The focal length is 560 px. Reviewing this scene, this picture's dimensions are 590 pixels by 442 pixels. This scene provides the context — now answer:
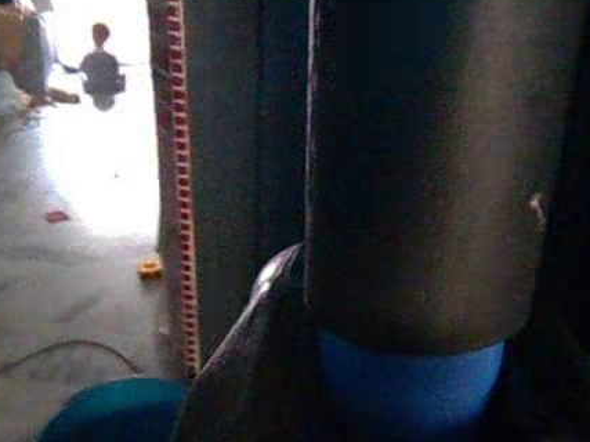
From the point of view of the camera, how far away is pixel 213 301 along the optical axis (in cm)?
91.0

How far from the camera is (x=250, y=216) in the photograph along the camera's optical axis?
848mm

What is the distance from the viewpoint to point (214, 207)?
0.844m

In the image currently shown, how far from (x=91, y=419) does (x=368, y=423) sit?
95.4 centimetres

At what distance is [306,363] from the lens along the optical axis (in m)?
0.063

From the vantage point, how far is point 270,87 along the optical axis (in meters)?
0.766

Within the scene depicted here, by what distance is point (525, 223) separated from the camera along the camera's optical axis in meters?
0.056

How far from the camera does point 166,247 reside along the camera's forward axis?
0.976 metres

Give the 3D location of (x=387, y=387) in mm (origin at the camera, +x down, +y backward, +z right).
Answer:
(19, -61, 10)

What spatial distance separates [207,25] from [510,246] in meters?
0.738

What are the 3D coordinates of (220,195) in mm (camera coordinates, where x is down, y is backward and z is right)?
(-36, -835, -107)

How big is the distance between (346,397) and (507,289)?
2.2 centimetres

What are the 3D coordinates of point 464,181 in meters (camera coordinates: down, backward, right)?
(-0.004, -0.053, 0.016)

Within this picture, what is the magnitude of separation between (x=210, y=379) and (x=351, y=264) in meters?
0.021

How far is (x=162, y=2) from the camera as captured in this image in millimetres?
775

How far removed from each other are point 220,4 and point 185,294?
17.27 inches

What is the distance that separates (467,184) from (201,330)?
91.5 centimetres

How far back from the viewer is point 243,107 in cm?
78.0
